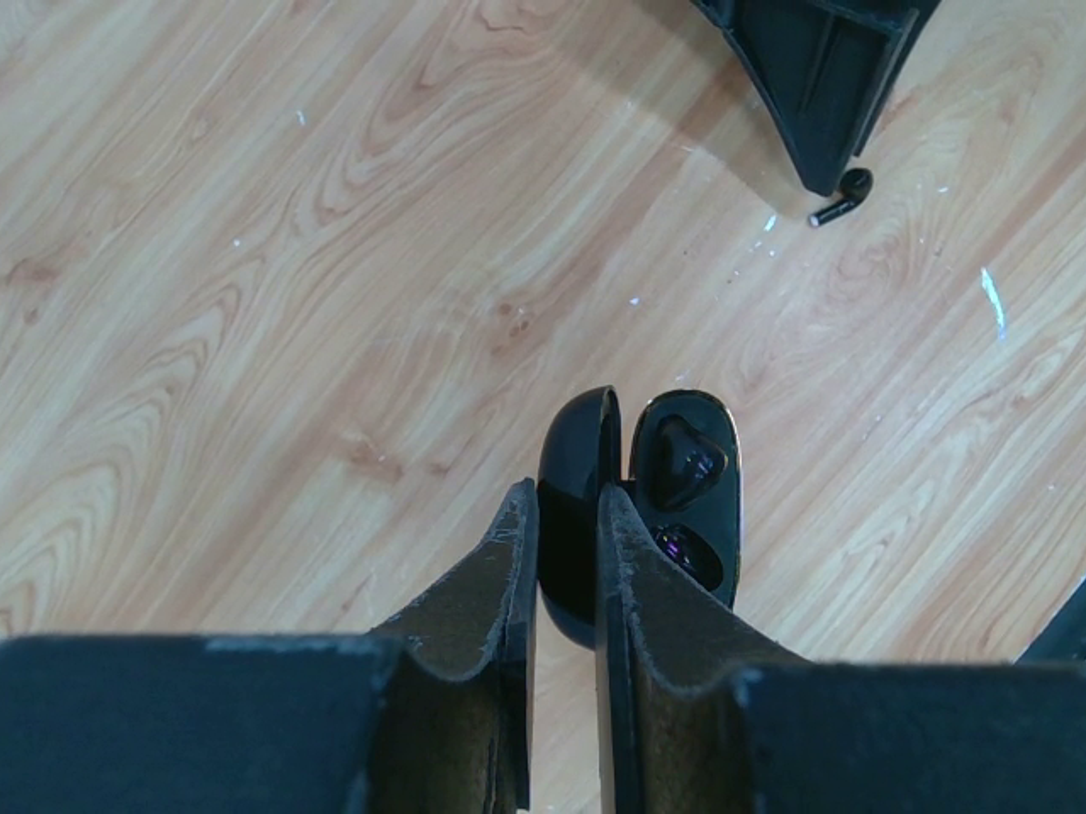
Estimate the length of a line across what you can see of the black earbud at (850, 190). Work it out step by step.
Physical size ≈ 2.9 cm
Endpoints: (826, 223), (866, 170)
Apparent size = √((866 - 826)² + (223 - 170)²) = 66 px
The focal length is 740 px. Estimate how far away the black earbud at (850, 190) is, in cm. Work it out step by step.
Distance = focal length × physical size / apparent size = 740 × 2.9 / 66 = 32.5 cm
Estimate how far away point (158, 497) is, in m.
0.338
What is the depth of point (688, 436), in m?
0.152
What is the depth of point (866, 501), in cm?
33.0
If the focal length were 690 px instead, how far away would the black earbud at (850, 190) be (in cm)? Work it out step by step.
Distance = focal length × physical size / apparent size = 690 × 2.9 / 66 = 30.3 cm
